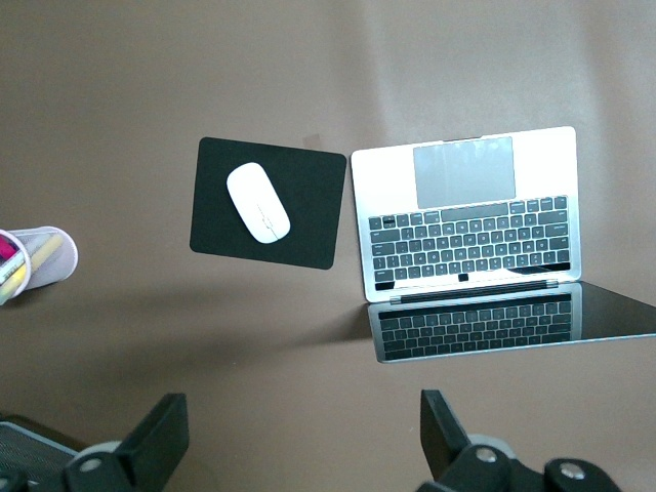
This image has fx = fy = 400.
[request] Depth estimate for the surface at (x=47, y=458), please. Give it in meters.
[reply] About 0.568 m
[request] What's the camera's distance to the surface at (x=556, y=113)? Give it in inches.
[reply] About 20.9 in
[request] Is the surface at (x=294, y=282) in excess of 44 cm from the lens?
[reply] Yes
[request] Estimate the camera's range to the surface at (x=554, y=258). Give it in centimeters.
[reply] About 55.0 cm
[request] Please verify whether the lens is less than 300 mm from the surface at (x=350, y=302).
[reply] No
